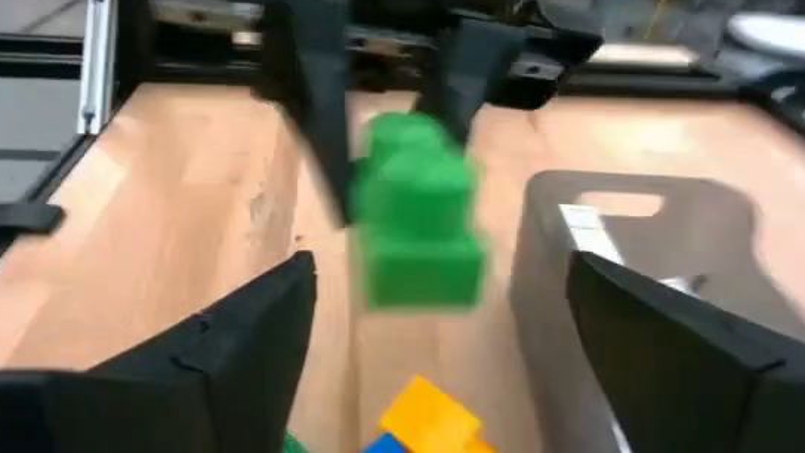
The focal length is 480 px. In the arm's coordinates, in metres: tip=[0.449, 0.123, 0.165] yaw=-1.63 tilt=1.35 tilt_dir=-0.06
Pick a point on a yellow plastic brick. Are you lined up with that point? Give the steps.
Yellow plastic brick: pixel (428, 413)
Where the gripper would land if it went straight down: (439, 290)
Offset right in the image ≈ 0.008 m (measured in the arm's xy plane; from this camera angle, the point appears left of the landing spot)
Offset up in the image ≈ 0.044 m (measured in the arm's xy plane; from this camera angle, the point appears below the landing spot)
Image right, in the arm's axes = (cos(yaw), sin(yaw)) = (cos(-1.63), sin(-1.63)) = (-0.059, -0.998)
Image up, in the arm's axes = (-sin(yaw), cos(yaw)) = (0.998, -0.059)
Move = offset right × image right + offset up × image up = 0.008 × (-0.059, -0.998) + 0.044 × (0.998, -0.059) = (0.043, -0.011) m
Goal = tip + move = (0.449, 0.123) + (0.043, -0.011) = (0.492, 0.112) m
Length of the move = √(0.043² + (-0.011)²) = 0.044 m
Lined up (within 0.02 m)? 0.044 ≥ 0.02, so no
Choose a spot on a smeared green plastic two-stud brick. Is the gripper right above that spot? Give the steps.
Smeared green plastic two-stud brick: pixel (419, 222)
Where the gripper would land if it went straight down: (439, 290)
Offset right in the image ≈ -0.005 m
Offset up in the image ≈ 0.012 m
Image right, in the arm's axes = (cos(yaw), sin(yaw)) = (cos(-1.63), sin(-1.63)) = (-0.059, -0.998)
Image up, in the arm's axes = (-sin(yaw), cos(yaw)) = (0.998, -0.059)
Move = offset right × image right + offset up × image up = -0.005 × (-0.059, -0.998) + 0.012 × (0.998, -0.059) = (0.012, 0.004) m
Goal = tip + move = (0.449, 0.123) + (0.012, 0.004) = (0.461, 0.127) m
Length of the move = √(0.012² + 0.004²) = 0.013 m
Lined up (within 0.02 m)? 0.013 < 0.02, so yes
